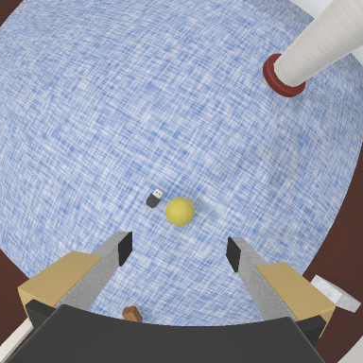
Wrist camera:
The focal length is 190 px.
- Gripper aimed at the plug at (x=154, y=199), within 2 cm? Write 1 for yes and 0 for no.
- 0
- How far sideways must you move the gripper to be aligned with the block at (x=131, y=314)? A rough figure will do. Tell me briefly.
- Roughly 9 cm to the left.
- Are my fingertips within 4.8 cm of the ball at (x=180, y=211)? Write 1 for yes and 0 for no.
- 0
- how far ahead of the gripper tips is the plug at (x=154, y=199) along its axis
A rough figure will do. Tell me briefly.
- Looks like 14 cm.
